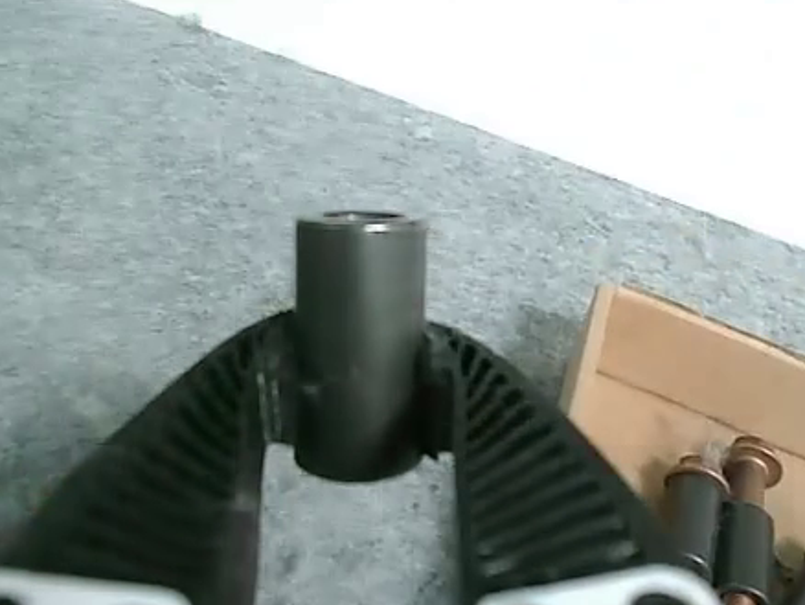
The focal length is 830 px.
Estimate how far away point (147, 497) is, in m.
0.086
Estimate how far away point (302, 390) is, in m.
0.119
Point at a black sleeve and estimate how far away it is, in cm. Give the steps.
Pixel: (357, 333)
Edge pixels: (296, 346), (419, 346)
Size in pixels = 419 − 296 = 123 px
Real size ≈ 1.8 cm
Depth = focal length × real size / size in pixels = 830 × 1.8 / 123 = 12.1 cm
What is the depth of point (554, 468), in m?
0.094
